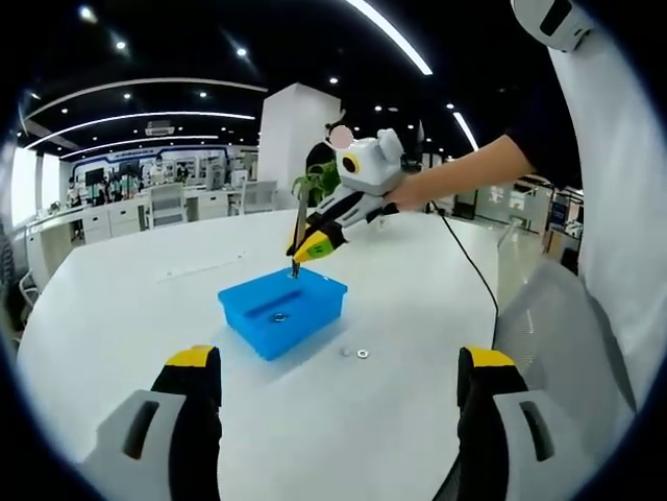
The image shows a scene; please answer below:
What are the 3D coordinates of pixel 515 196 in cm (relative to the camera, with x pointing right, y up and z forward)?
(448.7, 137.1, 410.8)

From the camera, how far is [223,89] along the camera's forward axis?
9.611 feet

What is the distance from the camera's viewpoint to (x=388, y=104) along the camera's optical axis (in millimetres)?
3590

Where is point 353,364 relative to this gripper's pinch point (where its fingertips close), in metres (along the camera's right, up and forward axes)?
(0.016, -0.082, 0.132)

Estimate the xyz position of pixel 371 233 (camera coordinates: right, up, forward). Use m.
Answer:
(0.141, 0.074, 0.917)

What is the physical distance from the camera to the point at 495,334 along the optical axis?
12.47 inches

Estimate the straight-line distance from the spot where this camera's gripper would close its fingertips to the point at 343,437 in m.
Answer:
0.12

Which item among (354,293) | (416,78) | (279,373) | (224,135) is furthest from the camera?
(224,135)

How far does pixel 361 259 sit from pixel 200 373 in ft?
1.83

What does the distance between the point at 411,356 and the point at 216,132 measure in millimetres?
6360

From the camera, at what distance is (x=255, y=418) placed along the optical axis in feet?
0.52

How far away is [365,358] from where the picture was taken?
259 millimetres

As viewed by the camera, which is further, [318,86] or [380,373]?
[318,86]

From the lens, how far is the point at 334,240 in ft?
0.85

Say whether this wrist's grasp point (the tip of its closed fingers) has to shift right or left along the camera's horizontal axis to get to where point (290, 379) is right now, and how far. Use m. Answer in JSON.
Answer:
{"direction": "left", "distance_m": 0.058}

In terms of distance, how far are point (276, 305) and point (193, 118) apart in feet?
19.34

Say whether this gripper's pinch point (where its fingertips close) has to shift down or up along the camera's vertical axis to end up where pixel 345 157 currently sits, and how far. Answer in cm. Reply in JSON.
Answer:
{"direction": "up", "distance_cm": 17.4}

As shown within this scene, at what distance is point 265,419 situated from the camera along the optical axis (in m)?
0.16

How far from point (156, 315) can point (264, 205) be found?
2667 millimetres

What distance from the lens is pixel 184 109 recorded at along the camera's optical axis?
3.16 metres

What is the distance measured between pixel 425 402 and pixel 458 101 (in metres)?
4.44

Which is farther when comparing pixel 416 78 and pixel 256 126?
pixel 256 126

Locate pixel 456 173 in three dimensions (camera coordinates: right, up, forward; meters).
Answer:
(0.172, 0.112, 0.272)

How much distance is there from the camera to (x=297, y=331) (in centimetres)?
26.7

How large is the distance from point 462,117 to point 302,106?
10.133ft

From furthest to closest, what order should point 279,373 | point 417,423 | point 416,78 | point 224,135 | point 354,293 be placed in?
point 224,135, point 416,78, point 354,293, point 279,373, point 417,423
